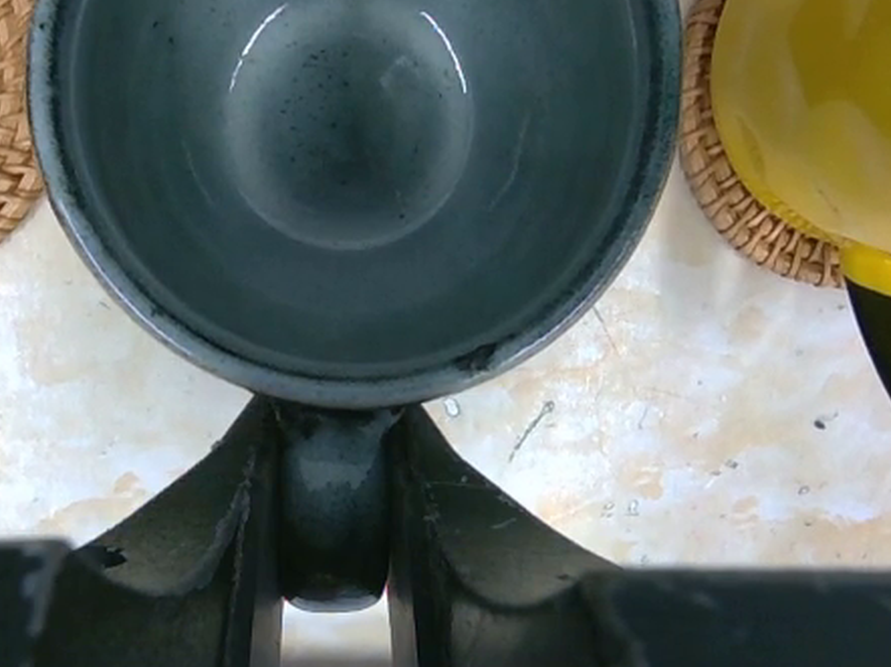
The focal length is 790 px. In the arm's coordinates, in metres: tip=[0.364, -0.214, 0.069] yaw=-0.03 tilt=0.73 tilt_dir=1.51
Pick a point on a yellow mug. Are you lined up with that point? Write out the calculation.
Yellow mug: pixel (841, 45)
Going straight down, the gripper lands at: (339, 408)
Offset right in the picture ≈ 0.081 m
Offset up in the picture ≈ 0.063 m
Picture right, in the arm's axes = (cos(yaw), sin(yaw)) = (cos(-0.03), sin(-0.03)) = (1.000, -0.030)
Picture up, in the arm's axes = (-sin(yaw), cos(yaw)) = (0.030, 1.000)
Move = offset right * picture right + offset up * picture up = 0.081 * (1.000, -0.030) + 0.063 * (0.030, 1.000) = (0.083, 0.061) m
Target = tip + move = (0.364, -0.214) + (0.083, 0.061) = (0.447, -0.153) m
Distance to move = sqrt(0.083^2 + 0.061^2) = 0.103 m
Lined up (within 0.02 m)? 0.103 >= 0.02, so no
